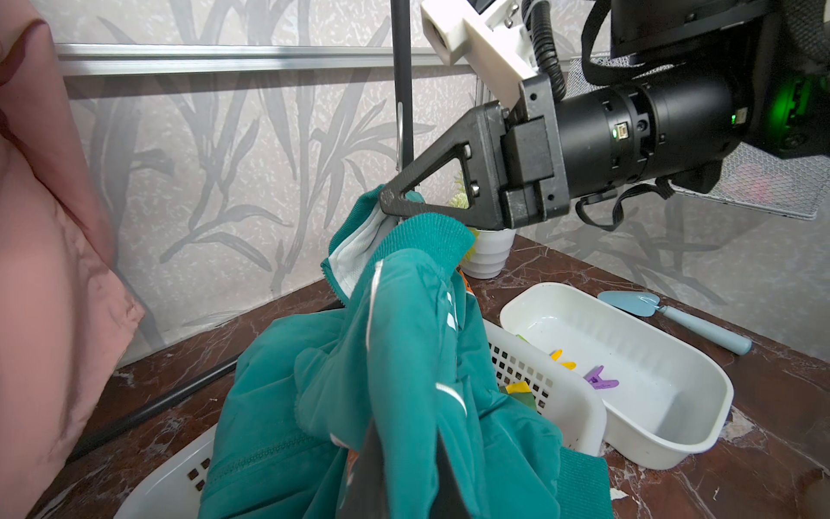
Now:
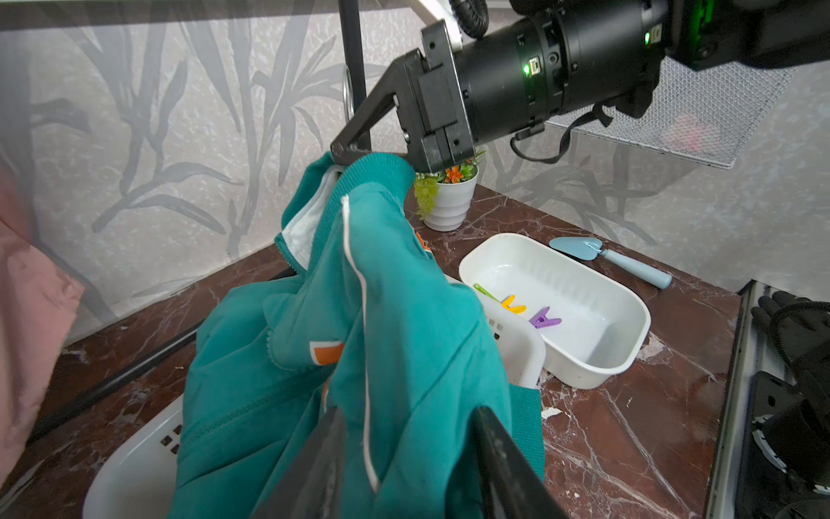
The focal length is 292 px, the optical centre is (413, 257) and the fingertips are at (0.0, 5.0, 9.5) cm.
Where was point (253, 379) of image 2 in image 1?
[287, 416]
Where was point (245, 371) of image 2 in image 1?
[280, 405]
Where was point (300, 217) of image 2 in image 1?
[347, 243]
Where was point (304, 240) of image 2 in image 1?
[349, 267]
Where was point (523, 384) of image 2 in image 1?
[583, 451]
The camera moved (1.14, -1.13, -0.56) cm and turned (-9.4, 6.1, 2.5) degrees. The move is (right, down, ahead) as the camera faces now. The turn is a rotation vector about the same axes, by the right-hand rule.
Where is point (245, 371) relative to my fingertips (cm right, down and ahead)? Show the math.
Same point in image 1: (280, 405)
Lens distortion: small, but non-square pixels can throw off triangulation
Depth ~ 22.8 cm
Right of the camera ~ -13.2 cm
Down from the camera ~ 8.3 cm
Offset = (right, down, depth) - fingertips = (-13.2, 8.3, 22.8) - (0.0, 5.0, 9.5) = (-13.2, 3.3, 13.3) cm
Is that point where the fingertips would close? no
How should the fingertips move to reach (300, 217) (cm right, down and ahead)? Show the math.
Same point in image 1: (347, 243)
Lens distortion: small, but non-square pixels can throw off triangulation
Depth ~ 24.1 cm
Right of the camera ~ -9.4 cm
Down from the camera ~ -3.1 cm
Offset = (right, down, depth) - fingertips = (-9.4, -3.1, 24.1) - (0.0, 5.0, 9.5) = (-9.4, -8.1, 14.6) cm
Is that point where the fingertips would close? no
